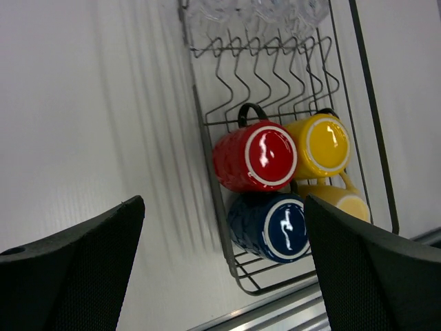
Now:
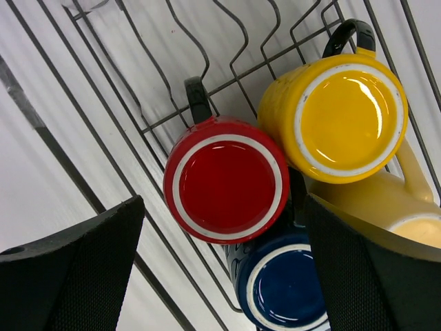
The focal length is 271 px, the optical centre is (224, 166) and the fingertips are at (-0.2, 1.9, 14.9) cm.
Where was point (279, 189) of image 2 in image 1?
[294, 165]
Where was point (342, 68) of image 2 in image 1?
[327, 119]
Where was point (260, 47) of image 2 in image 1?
[278, 106]
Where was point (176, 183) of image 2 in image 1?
[249, 142]
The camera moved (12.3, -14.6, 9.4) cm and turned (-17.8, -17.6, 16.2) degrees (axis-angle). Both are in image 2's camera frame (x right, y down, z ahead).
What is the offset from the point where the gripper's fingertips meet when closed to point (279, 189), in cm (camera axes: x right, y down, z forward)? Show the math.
In image 1: (294, 165)
Lens distortion: small
With the camera's turn undone = (294, 165) rotated by (17.8, 17.6, -16.2) degrees = (385, 33)
Parallax in y = 33 − 189 = -156 px
Pixels from centre = 33 − 166 = -133 px
Depth = (focal length × move down − pixels from centre × move ahead) / parallax = (271 × (-14.6) − (-133) × 9.4) / (-156) = (-3956.6 − (-1250.2)) / (-156) = -2706.4 / (-156) = 17.3 cm
Right of the camera = (x − centre x) × depth / focal length = (279 − 224) × 17.3 / 271 = 3.5 cm
Down from the camera = (y − centre y) × depth / focal length = (189 − 166) × 17.3 / 271 = 1.5 cm
Offset = (right, down, depth) − fingertips = (3.5, 1.5, 17.3) − (-0.2, 1.9, 14.9) = (3.7, -0.4, 2.4) cm
Between the fingers? no
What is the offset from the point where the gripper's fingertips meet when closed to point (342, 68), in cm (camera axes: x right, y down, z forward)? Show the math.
In image 1: (327, 119)
Lens distortion: small
With the camera's turn undone = (327, 119) rotated by (17.8, 17.6, -16.2) degrees = (424, -49)
Parallax in y = -49 − 68 = -117 px
Pixels from centre = -49 − 166 = -215 px
Depth = (focal length × move down − pixels from centre × move ahead) / parallax = (271 × (-14.6) − (-215) × 9.4) / (-117) = (-3956.6 − (-2021)) / (-117) = -1935.6 / (-117) = 16.5 cm
Right of the camera = (x − centre x) × depth / focal length = (342 − 224) × 16.5 / 271 = 7.2 cm
Down from the camera = (y − centre y) × depth / focal length = (68 − 166) × 16.5 / 271 = -6.0 cm
Offset = (right, down, depth) − fingertips = (7.2, -6.0, 16.5) − (-0.2, 1.9, 14.9) = (7.4, -7.9, 1.6) cm
Between the fingers? no
